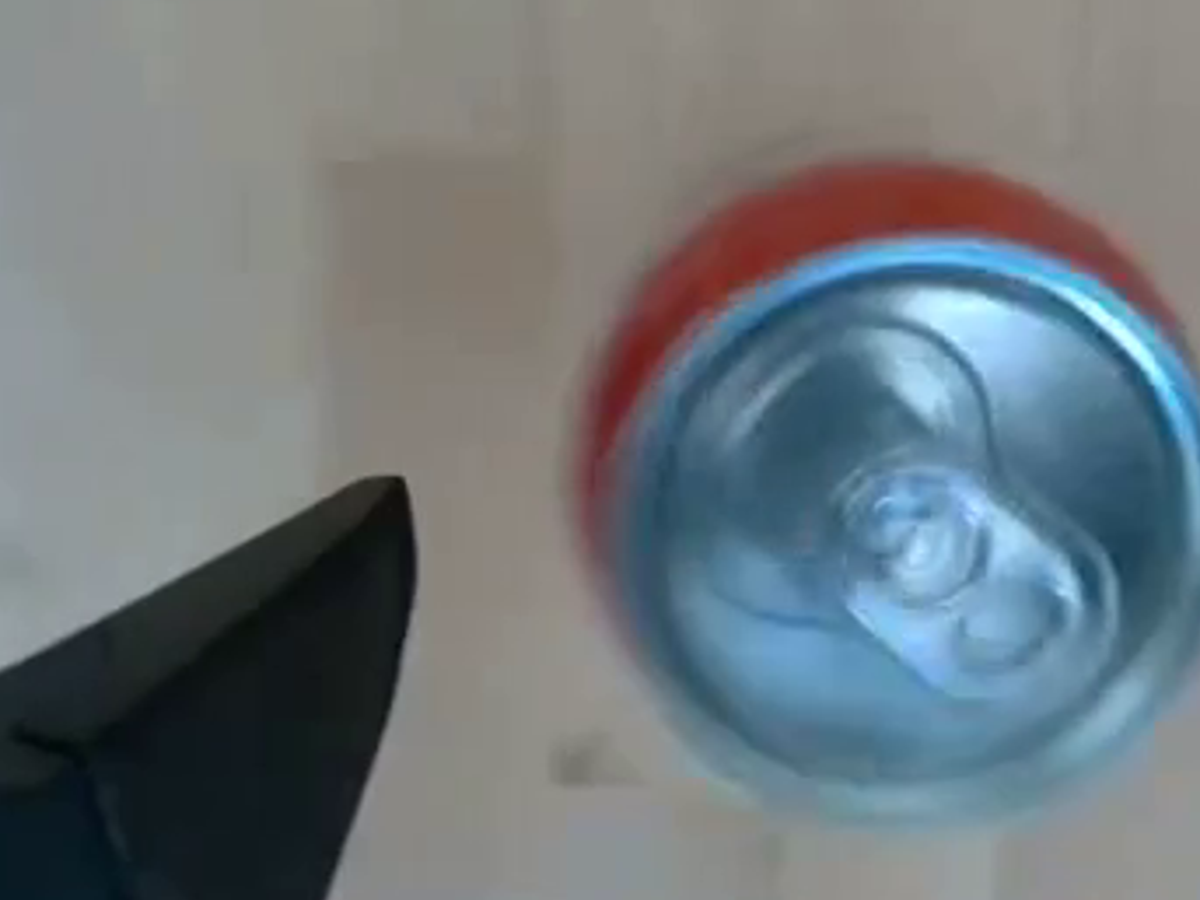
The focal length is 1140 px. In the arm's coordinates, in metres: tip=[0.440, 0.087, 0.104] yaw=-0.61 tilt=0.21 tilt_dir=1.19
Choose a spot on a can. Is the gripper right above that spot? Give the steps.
Can: at (904, 495)
Spot straight below the gripper: (816, 538)
Offset right in the image ≈ 0.007 m
Offset up in the image ≈ 0.006 m
Image right, in the arm's axes = (cos(yaw), sin(yaw)) = (cos(-0.61), sin(-0.61)) = (0.820, -0.573)
Image up, in the arm's axes = (-sin(yaw), cos(yaw)) = (0.573, 0.820)
Move = offset right × image right + offset up × image up = 0.007 × (0.820, -0.573) + 0.006 × (0.573, 0.820) = (0.009, 0.001) m
Goal = tip + move = (0.440, 0.087) + (0.009, 0.001) = (0.449, 0.088) m
Distance to move = √(0.009² + 0.001²) = 0.009 m
Lined up (within 0.02 m)? 0.009 < 0.02, so yes
